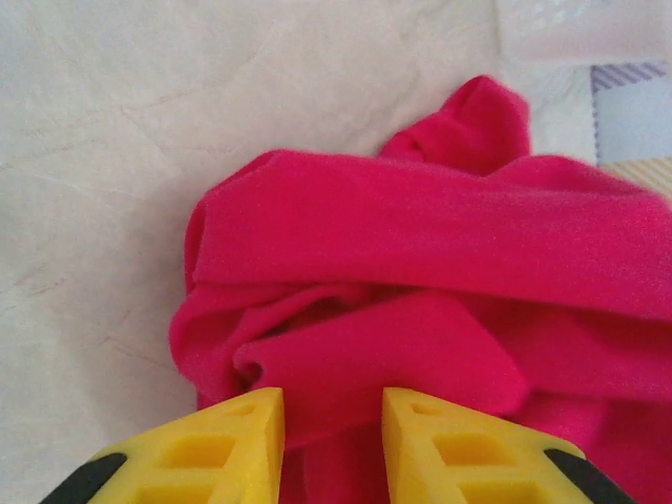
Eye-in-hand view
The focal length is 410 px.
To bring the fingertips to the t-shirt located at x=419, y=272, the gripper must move 0.020 m right, 0.027 m up and 0.015 m forward.
